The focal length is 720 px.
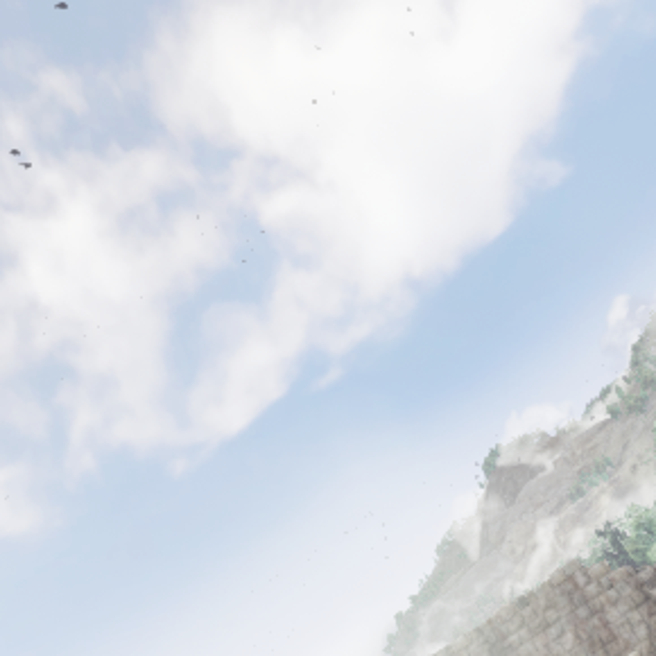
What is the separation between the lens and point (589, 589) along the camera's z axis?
21.4m

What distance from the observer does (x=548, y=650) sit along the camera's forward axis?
68.6 feet

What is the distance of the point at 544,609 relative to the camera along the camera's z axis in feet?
70.3

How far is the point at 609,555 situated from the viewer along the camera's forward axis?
1824 inches
